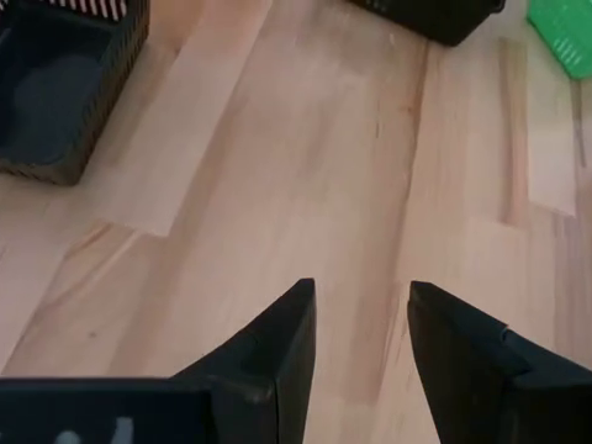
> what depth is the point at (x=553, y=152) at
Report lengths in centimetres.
roughly 30.8 cm
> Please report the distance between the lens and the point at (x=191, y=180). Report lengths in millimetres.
roughly 255 mm
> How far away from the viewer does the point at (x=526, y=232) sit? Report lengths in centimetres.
roughly 27.3 cm
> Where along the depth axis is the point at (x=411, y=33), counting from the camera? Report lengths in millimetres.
roughly 340 mm
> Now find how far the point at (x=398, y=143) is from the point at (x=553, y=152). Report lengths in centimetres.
roughly 13.5 cm
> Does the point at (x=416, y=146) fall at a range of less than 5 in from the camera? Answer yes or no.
no
